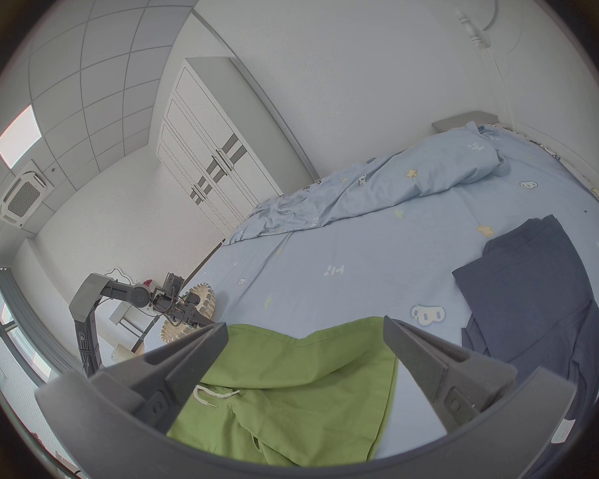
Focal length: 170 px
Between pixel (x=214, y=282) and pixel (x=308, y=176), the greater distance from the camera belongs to pixel (x=308, y=176).
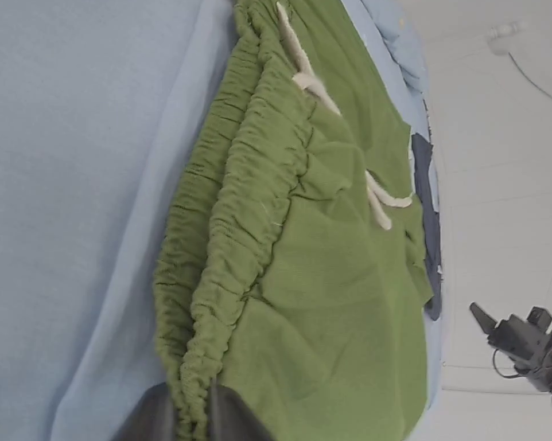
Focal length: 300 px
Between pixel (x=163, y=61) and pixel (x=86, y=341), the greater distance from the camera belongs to pixel (x=163, y=61).
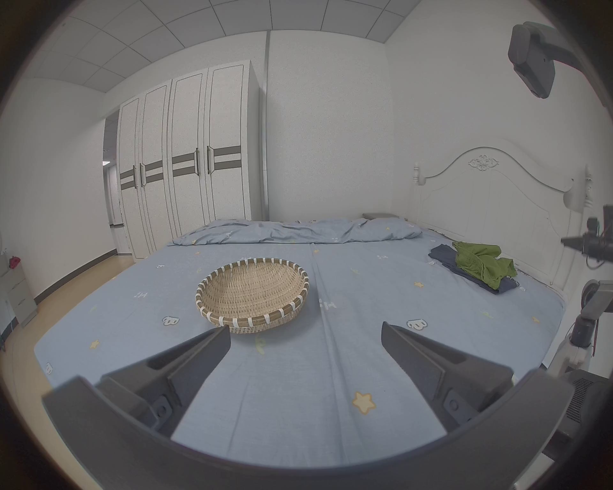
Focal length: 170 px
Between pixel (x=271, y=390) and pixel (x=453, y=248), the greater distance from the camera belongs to pixel (x=453, y=248).
